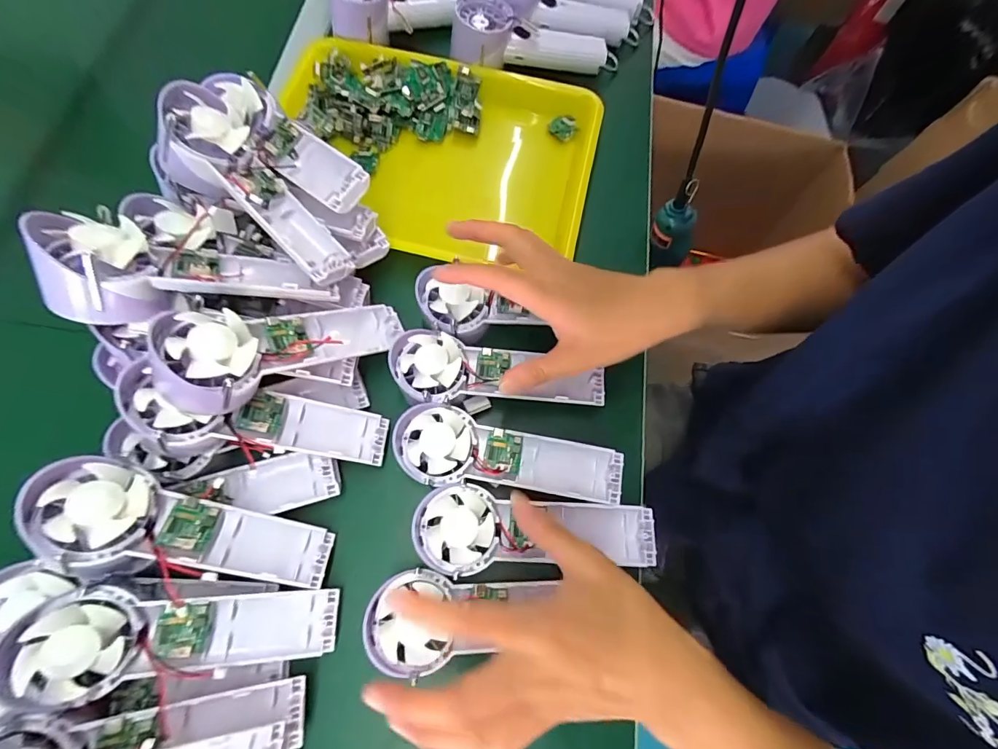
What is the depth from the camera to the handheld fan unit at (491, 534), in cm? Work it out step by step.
Edges: (411, 532), (653, 519)
True size parallel to the image plane ≈ 17.7 cm
Apparent size = sqrt((653 - 411)^2 + (532 - 519)^2) = 242 px
Focal length ≈ 440 px
Distance = focal length * true size / apparent size = 440 * 17.7 / 242 = 32.2 cm
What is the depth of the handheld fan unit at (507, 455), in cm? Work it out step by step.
Edges: (392, 441), (623, 464)
True size parallel to the image plane ≈ 18.3 cm
Apparent size = sqrt((623 - 392)^2 + (464 - 441)^2) = 232 px
Distance = focal length * true size / apparent size = 440 * 18.3 / 232 = 34.7 cm
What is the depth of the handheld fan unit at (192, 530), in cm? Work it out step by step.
Edges: (14, 509), (334, 534)
True size parallel to the image plane ≈ 21.4 cm
Apparent size = sqrt((334 - 14)^2 + (534 - 509)^2) = 321 px
Distance = focal length * true size / apparent size = 440 * 21.4 / 321 = 29.3 cm
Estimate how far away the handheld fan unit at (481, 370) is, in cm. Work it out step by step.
Edges: (389, 367), (604, 370)
True size parallel to the image plane ≈ 17.7 cm
Apparent size = sqrt((604 - 389)^2 + (370 - 367)^2) = 215 px
Distance = focal length * true size / apparent size = 440 * 17.7 / 215 = 36.2 cm
